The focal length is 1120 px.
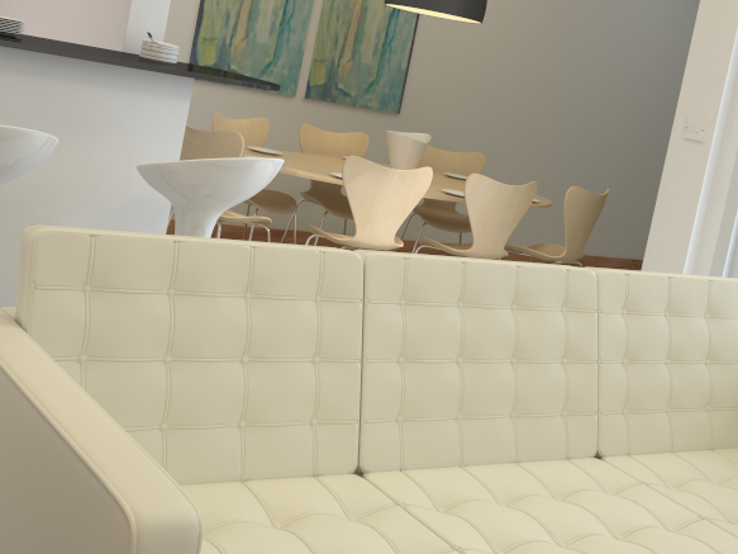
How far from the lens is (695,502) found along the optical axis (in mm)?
2870

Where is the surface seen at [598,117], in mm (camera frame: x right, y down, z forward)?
(1921, -1333, 9296)

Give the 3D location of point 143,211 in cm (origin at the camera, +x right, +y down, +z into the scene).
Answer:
(-76, -22, 381)

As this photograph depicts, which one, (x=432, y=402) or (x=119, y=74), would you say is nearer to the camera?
(x=432, y=402)

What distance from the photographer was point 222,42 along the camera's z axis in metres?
7.17

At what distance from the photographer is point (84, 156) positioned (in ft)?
11.9

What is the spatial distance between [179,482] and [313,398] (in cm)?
36

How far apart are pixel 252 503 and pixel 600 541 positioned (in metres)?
0.77

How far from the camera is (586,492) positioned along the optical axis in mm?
2783

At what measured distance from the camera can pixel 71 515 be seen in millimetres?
1624

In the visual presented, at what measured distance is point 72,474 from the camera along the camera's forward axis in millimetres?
1633

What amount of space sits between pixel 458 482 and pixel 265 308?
2.06ft

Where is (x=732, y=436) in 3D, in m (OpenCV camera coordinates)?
(1.08, 0.47, 3.39)

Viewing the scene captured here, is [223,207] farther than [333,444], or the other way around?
[223,207]

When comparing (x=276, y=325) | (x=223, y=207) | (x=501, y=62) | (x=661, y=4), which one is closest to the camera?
(x=276, y=325)

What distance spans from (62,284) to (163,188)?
48.3 inches

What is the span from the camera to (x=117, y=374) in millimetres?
2247

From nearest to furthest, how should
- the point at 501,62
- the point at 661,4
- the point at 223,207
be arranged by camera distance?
the point at 223,207, the point at 501,62, the point at 661,4

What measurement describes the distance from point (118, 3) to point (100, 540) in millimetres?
3185

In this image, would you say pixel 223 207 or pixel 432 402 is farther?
pixel 223 207

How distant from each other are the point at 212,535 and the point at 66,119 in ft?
6.02

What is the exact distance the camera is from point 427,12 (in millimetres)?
6718

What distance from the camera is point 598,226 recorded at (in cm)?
964
